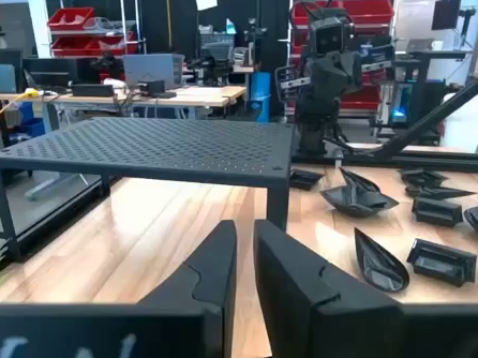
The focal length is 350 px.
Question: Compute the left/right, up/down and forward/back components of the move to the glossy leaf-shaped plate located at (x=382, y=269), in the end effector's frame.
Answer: 17.4 cm to the right / 17.0 cm down / 22.9 cm forward.

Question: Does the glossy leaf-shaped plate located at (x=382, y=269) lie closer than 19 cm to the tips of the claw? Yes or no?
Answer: No.

